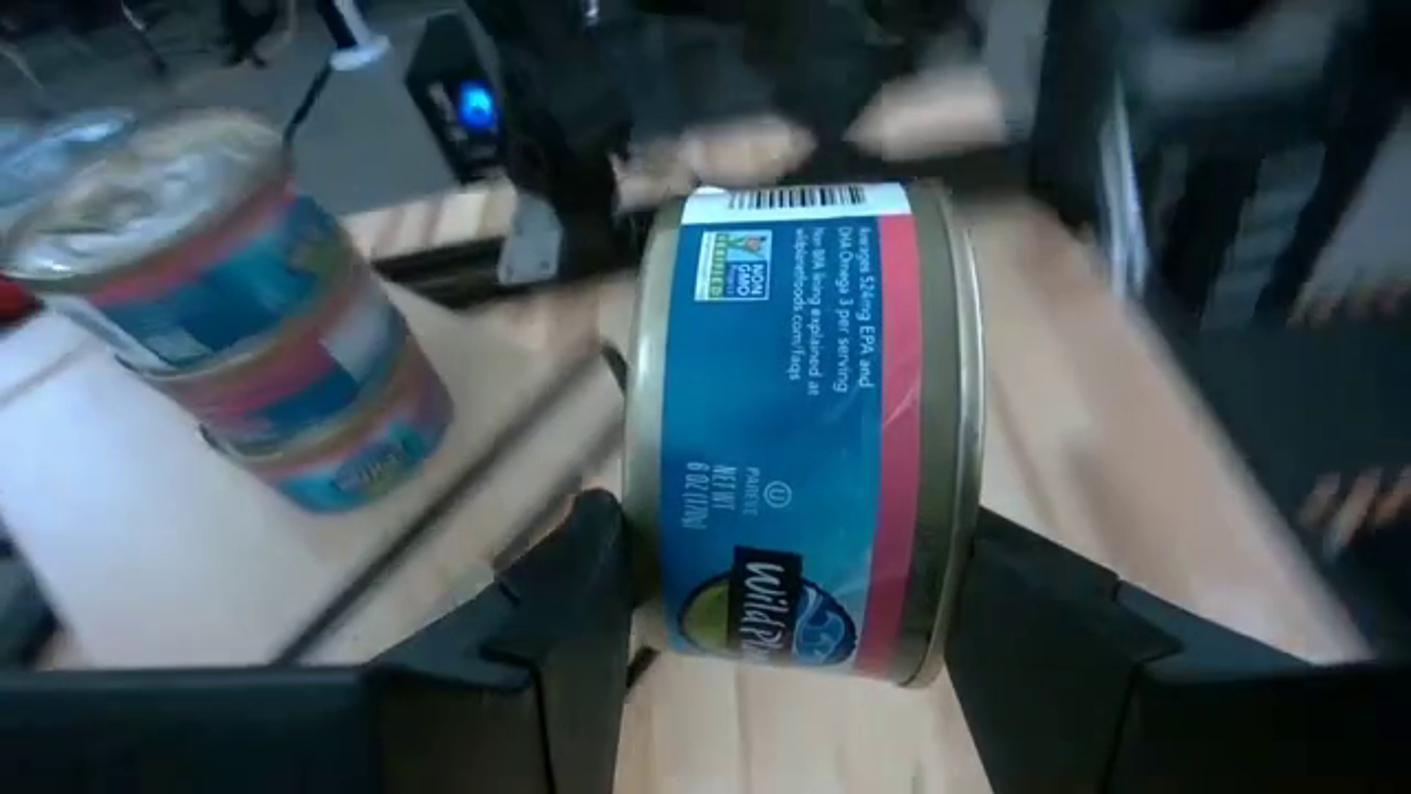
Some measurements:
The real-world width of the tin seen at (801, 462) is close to 4.4 cm.
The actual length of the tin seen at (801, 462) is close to 6.7 cm.
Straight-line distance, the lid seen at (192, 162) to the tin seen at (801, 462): 23.1 cm.
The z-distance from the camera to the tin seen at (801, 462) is 8.6 cm.
